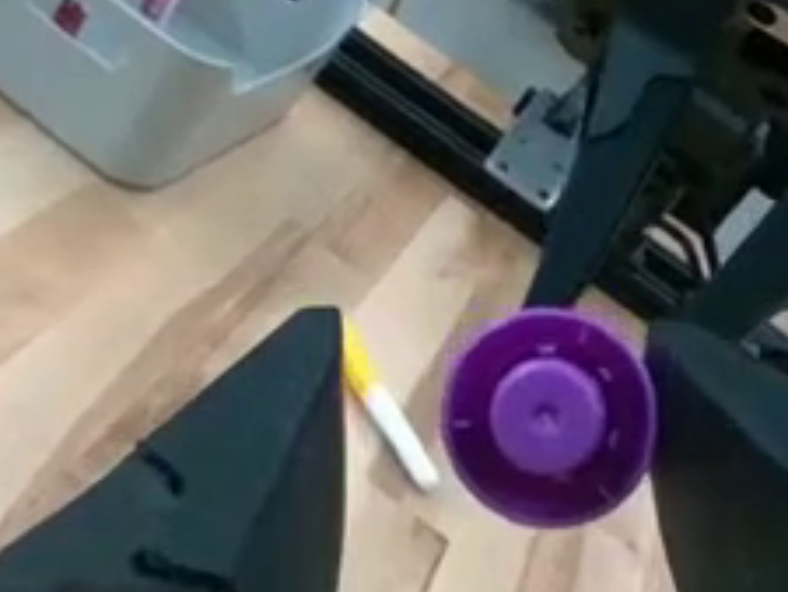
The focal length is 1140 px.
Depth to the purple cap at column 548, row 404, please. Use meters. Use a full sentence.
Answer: The purple cap at column 548, row 404 has a depth from the camera of 0.093m.
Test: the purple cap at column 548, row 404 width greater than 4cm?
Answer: No.
